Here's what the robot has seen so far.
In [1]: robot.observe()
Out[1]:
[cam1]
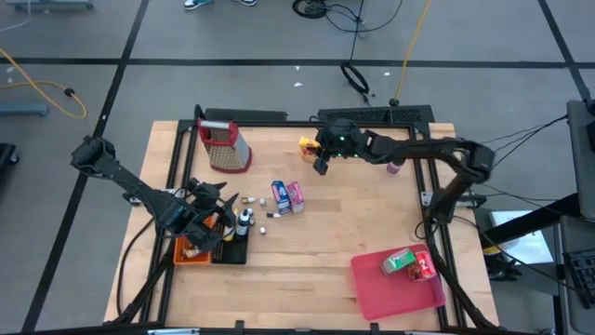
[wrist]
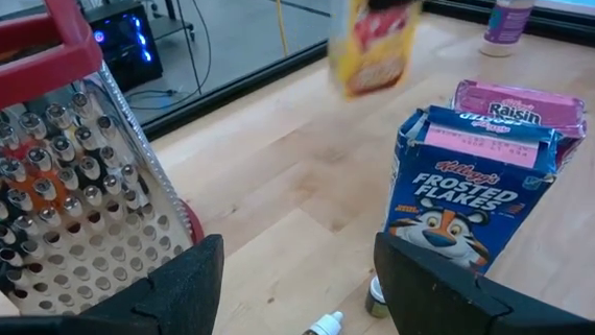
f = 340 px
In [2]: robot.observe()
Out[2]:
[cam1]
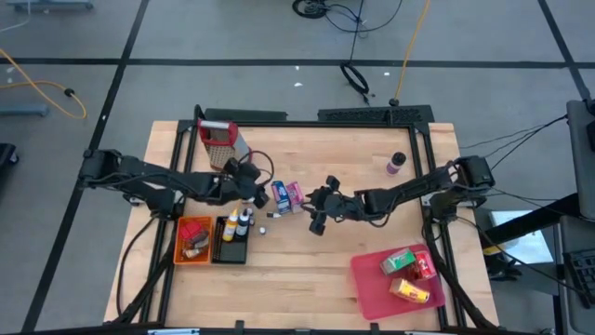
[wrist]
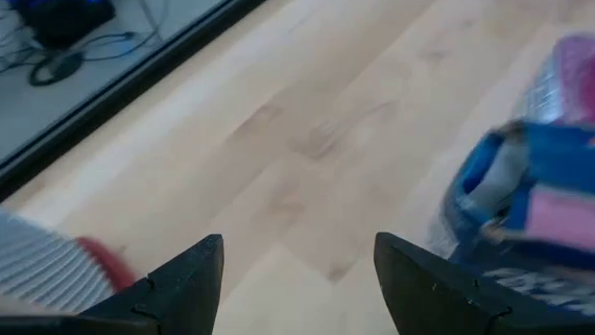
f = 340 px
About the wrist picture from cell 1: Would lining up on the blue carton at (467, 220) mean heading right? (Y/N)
Y
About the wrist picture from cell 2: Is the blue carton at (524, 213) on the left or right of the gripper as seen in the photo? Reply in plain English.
Horizontally, the blue carton at (524, 213) is offset from the gripper to the right.
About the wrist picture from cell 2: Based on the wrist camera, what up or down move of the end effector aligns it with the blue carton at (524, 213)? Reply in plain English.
The up/down move of the end effector in its own frame that lines it up with the blue carton at (524, 213) is 20 millimetres up.
